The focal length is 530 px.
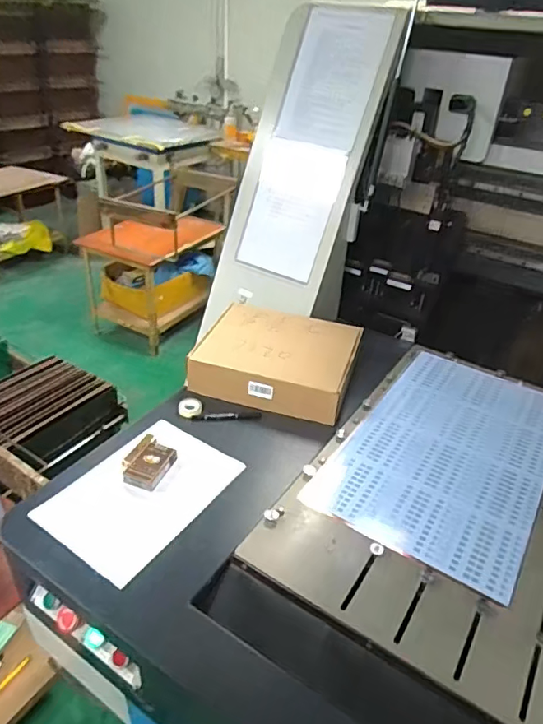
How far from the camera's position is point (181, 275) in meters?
2.765

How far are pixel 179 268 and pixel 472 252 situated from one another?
1.675m

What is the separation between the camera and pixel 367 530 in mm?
832

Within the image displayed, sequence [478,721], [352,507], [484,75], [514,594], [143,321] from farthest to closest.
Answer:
[143,321] > [484,75] > [352,507] > [514,594] > [478,721]

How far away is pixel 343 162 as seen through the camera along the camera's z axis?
1279mm

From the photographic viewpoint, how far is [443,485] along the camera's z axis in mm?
925

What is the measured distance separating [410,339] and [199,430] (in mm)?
633

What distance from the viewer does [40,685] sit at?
1253mm

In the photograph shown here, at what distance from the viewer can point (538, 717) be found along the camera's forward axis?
623mm

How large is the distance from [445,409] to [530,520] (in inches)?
11.55

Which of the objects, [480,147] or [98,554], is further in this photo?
[480,147]

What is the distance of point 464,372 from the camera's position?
48.36 inches

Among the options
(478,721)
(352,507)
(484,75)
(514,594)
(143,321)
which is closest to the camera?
(478,721)

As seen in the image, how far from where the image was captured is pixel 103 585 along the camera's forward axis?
2.440 ft

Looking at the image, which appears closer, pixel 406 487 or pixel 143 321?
pixel 406 487

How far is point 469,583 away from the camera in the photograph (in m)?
0.766

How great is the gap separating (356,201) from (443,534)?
779mm

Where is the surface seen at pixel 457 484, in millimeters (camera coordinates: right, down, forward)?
(326, 214, 928)

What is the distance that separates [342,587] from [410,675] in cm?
13.5

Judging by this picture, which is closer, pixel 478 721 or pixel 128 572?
pixel 478 721

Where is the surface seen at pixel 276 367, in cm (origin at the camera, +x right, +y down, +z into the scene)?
(0.9, 1.1, 109.6)

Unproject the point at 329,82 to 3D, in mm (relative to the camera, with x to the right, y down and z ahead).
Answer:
(136, -655, 1240)

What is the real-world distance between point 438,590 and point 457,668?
0.105 metres
